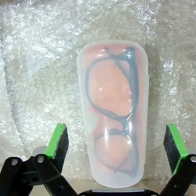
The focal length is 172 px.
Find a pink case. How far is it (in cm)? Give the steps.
Pixel: (112, 119)
Edge pixels: (83, 115), (147, 111)
Size in pixels = sqrt((147 - 83)^2 + (115 - 111)^2) = 64 px
Physical size: about 6.6 cm
Distance = focal length * physical size / size in pixels = 172 * 6.6 / 64 = 17.7 cm
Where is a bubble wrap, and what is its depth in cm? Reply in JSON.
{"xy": [39, 52], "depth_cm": 16.8}
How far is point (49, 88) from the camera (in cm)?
18.0
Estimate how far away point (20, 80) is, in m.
0.177
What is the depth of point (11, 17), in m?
0.152
